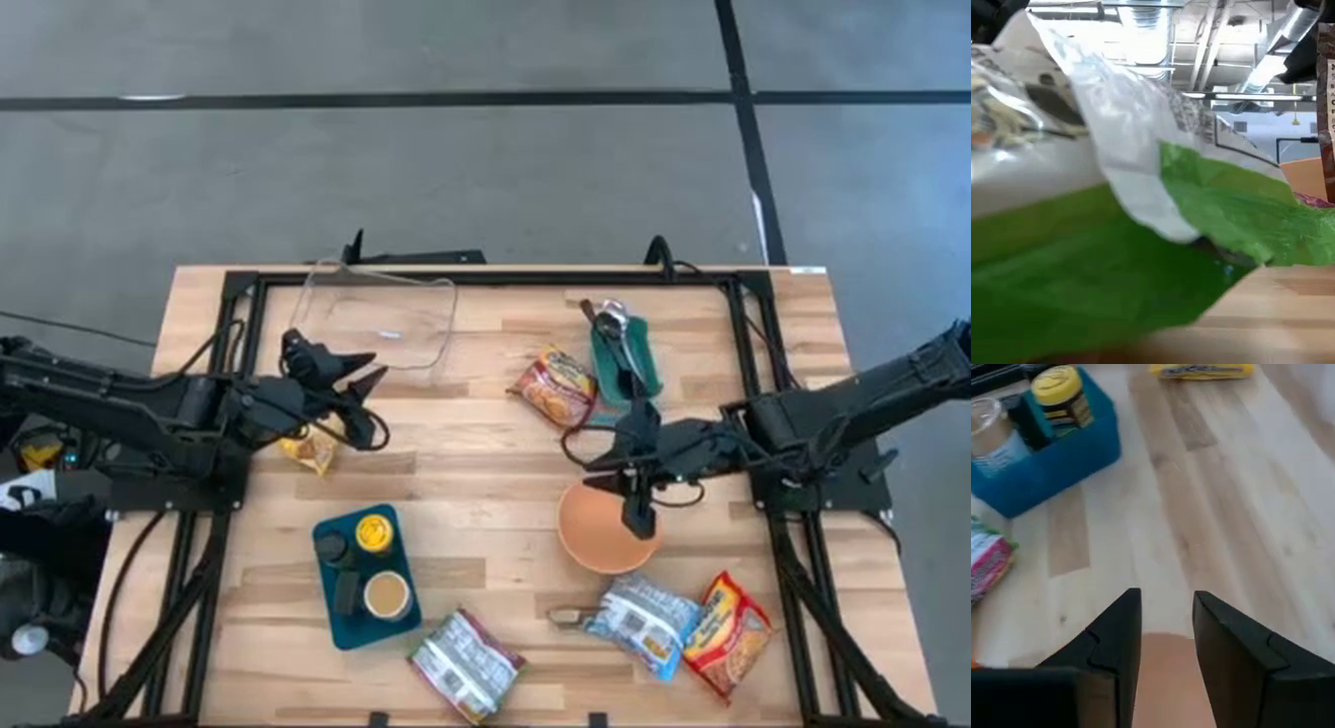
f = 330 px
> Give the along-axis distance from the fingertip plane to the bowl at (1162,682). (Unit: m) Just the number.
0.111
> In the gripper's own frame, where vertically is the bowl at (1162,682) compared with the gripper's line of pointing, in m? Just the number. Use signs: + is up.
-0.137
